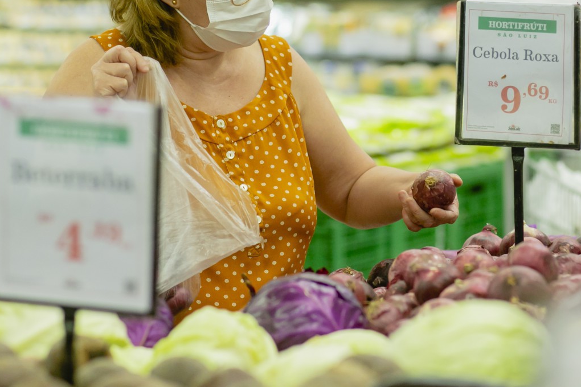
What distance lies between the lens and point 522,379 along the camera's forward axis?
45.0 inches

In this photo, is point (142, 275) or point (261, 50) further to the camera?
point (261, 50)

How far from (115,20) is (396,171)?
66 cm

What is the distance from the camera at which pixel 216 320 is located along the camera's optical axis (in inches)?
52.7

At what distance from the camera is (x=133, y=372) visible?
49.7 inches

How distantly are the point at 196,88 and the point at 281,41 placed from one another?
0.26 metres

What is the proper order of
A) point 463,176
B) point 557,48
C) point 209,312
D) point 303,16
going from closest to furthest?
point 209,312 → point 557,48 → point 463,176 → point 303,16

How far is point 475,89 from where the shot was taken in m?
1.76

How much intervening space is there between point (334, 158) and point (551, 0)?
2.50 meters

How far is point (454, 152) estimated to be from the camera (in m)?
4.23

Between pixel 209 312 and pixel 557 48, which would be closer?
pixel 209 312

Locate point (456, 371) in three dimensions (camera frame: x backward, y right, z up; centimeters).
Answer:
(-114, 18, -19)

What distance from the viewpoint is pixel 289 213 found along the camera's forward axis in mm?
2124

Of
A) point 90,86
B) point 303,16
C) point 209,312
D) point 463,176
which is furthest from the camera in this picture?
point 303,16

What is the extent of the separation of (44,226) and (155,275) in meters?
0.14

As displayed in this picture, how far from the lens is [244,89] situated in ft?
7.16

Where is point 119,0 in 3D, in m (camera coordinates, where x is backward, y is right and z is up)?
(-2.16, -0.35, 0.39)

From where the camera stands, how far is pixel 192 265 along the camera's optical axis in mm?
1967

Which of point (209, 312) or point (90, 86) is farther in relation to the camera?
point (90, 86)

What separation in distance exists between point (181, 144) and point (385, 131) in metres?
2.17

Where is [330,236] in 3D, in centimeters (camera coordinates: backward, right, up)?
(-332, 12, -13)

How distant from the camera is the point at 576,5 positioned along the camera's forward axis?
5.38 ft

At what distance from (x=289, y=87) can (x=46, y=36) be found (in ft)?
13.6
